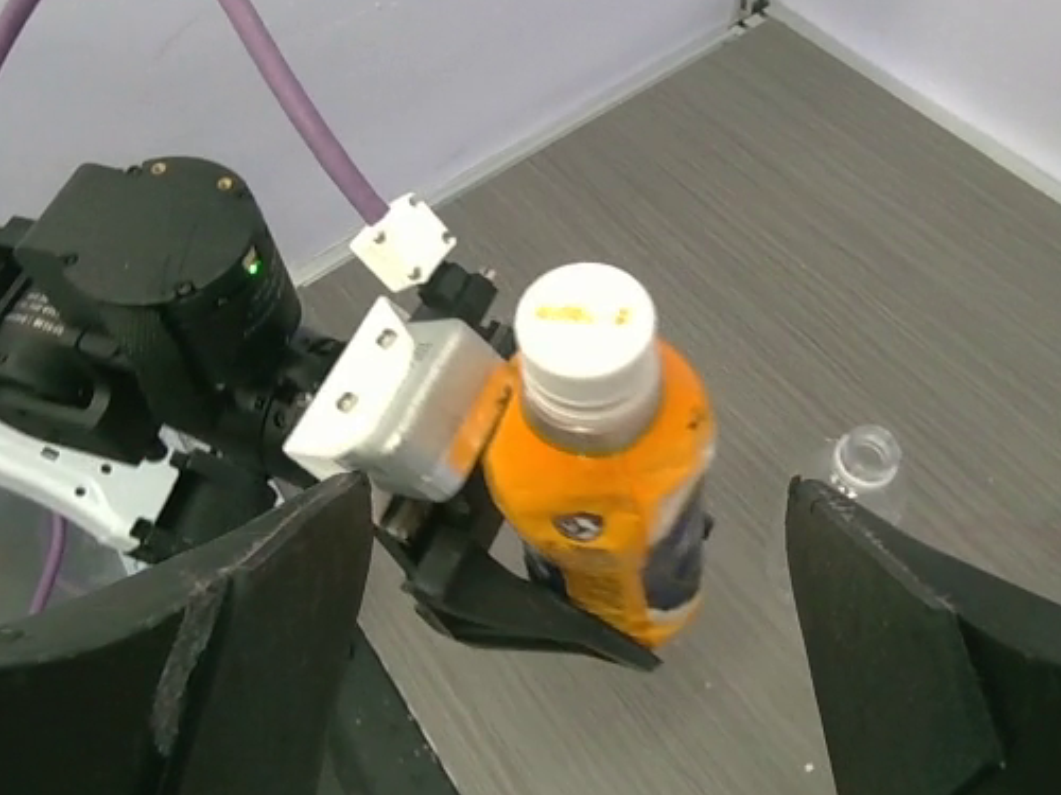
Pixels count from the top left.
Input: If someone who confuses left with right were asked to point at the object on the left here, which would they point at, the small colourless plastic bottle at (866, 458) or the orange label at (597, 499)? Return JSON.
Output: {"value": "the small colourless plastic bottle"}
Input: Working left-to-right across the frame, which of the small colourless plastic bottle at (866, 458) and the small round cream cap at (586, 329) gets handled last, the small round cream cap at (586, 329) or the small colourless plastic bottle at (866, 458)? Return JSON.
Output: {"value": "the small colourless plastic bottle"}
Input: Rejecting the object shown lower in the frame, which of the small round cream cap at (586, 329) or the orange label at (597, 499) would be chosen? Return JSON.
Output: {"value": "the small round cream cap"}
Input: Would it be accurate to say the small round cream cap at (586, 329) is farther from the camera than the small colourless plastic bottle at (866, 458)? Return JSON.
Output: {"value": "no"}
